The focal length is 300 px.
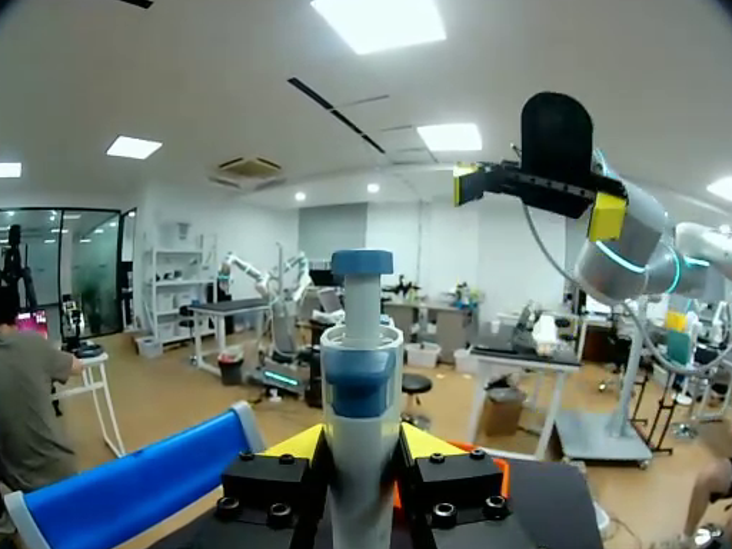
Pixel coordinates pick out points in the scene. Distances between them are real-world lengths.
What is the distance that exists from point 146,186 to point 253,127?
2.404 m

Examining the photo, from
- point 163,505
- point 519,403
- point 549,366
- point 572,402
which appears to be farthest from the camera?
point 572,402

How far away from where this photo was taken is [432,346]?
3659 mm

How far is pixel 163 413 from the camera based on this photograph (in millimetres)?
1902

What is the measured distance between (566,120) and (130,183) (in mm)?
5448

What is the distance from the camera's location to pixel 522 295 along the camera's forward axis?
464.9 cm

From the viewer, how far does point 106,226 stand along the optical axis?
4.013m

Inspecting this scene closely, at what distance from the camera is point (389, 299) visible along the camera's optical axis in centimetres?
455.3

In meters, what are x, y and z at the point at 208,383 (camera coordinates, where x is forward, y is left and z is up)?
(2.662, 1.625, -1.080)

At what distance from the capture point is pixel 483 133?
2.686m

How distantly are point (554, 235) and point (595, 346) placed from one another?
6.643ft

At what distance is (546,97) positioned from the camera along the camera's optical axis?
0.199m

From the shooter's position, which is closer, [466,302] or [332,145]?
[332,145]

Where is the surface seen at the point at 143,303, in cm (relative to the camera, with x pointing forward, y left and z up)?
(370.2, 336.6, -33.2)

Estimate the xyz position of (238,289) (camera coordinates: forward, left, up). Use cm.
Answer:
(516.6, 231.2, -23.0)

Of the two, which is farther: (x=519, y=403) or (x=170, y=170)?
(x=170, y=170)

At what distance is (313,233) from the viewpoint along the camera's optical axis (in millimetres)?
6335

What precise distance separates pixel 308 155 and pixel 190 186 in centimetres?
226.3

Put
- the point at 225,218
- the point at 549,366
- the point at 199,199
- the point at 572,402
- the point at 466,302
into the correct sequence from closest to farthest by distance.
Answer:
the point at 549,366 < the point at 572,402 < the point at 466,302 < the point at 199,199 < the point at 225,218

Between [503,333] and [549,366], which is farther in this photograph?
[503,333]

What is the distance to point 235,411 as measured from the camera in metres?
0.287

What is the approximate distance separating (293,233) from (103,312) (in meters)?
4.337

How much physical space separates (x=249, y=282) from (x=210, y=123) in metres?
3.393
